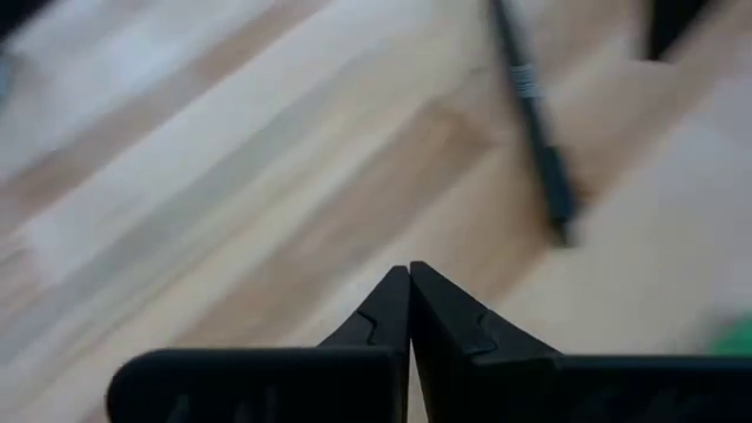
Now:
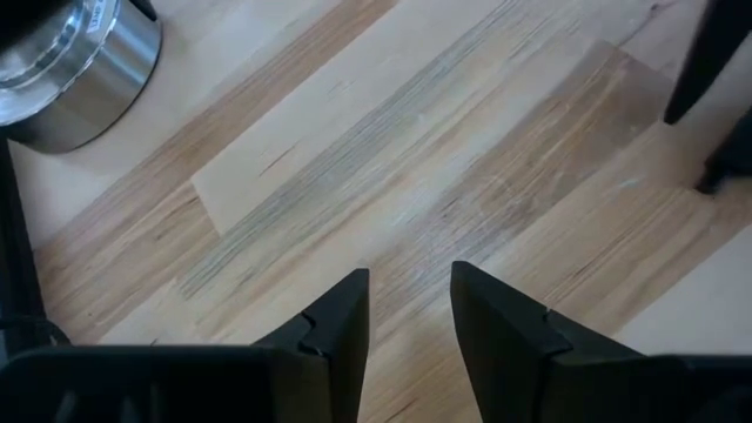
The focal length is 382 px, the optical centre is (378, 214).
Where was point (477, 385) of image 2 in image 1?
on the gripper
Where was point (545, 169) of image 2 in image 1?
[377, 212]
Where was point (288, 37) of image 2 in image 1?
[152, 80]
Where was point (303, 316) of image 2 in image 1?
on the gripper
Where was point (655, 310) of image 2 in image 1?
hidden
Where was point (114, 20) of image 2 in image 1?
out of view
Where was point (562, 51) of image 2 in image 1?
[397, 105]
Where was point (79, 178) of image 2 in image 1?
out of view
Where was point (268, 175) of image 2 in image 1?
[115, 219]
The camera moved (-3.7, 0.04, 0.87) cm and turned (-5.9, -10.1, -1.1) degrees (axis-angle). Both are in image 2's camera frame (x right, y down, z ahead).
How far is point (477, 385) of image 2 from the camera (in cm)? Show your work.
Match in image 1: it moves with the camera, so can't triangulate
Depth ≈ 8.7 cm
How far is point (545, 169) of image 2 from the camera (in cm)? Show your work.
Match in image 1: (377, 212)
Lens distortion: small
Corrected for the turn = (377, 212) rotated by (5.9, 10.1, 1.1) degrees = (446, 173)
Parallax in x = 446 - 545 = -99 px
Pixels from centre = 446 - 378 = 68 px
Depth = (focal length × move right - pixels from centre × move ahead) / parallax = (382 × (-3.7) - 68 × 0.87) / (-99) = (-1413.4 - 59.16) / (-99) = -1472.56 / (-99) = 14.9 cm
